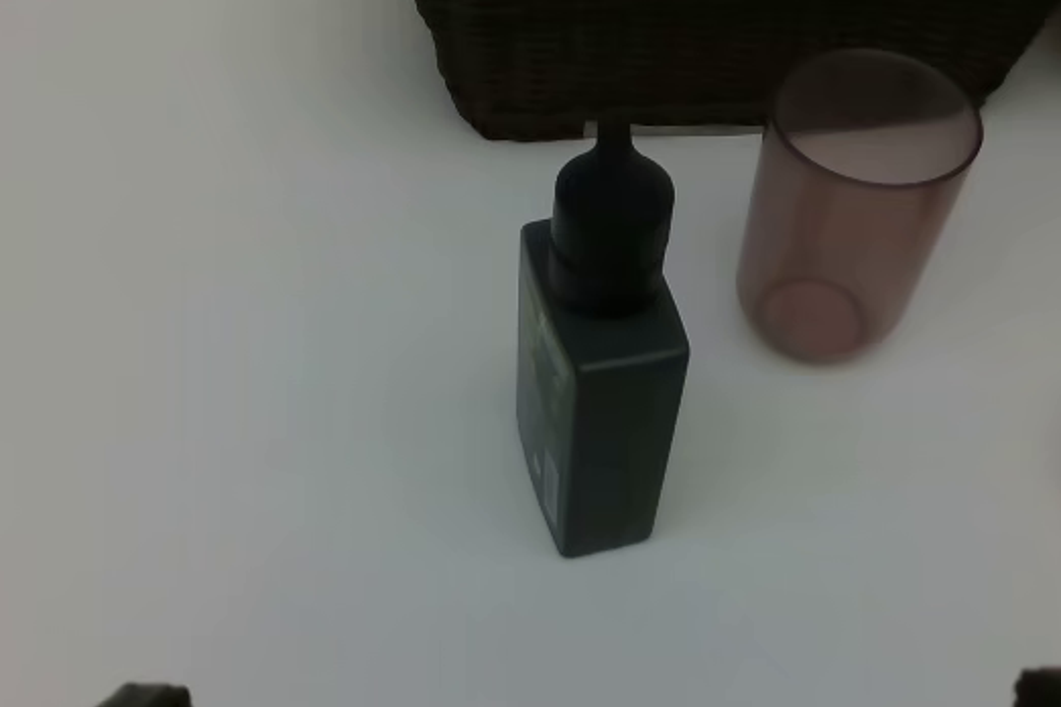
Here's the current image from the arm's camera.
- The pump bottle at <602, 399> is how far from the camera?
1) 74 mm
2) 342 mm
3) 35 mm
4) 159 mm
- 2)
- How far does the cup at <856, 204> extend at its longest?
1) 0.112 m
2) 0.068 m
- 1)
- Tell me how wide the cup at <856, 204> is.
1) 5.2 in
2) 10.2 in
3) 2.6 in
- 3)
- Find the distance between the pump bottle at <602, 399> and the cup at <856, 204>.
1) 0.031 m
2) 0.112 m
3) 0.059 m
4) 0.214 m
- 2)
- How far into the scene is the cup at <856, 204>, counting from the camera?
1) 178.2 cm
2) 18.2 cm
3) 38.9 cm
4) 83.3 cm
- 3)
